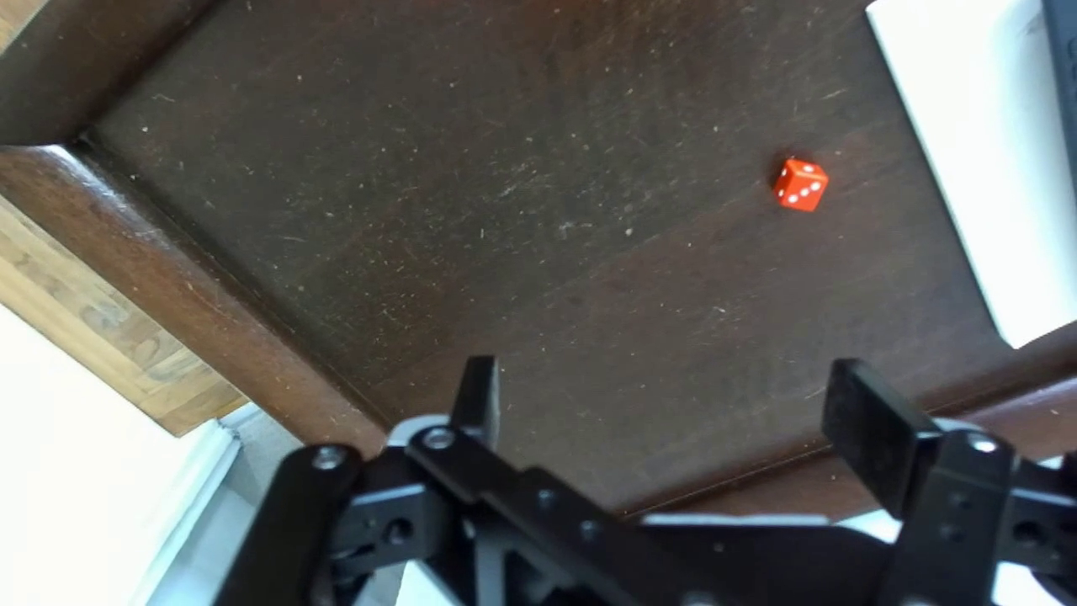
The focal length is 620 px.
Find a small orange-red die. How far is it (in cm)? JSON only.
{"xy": [802, 182], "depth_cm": 27.0}
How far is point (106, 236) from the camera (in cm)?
29.2
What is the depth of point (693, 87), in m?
0.26
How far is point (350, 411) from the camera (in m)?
0.36
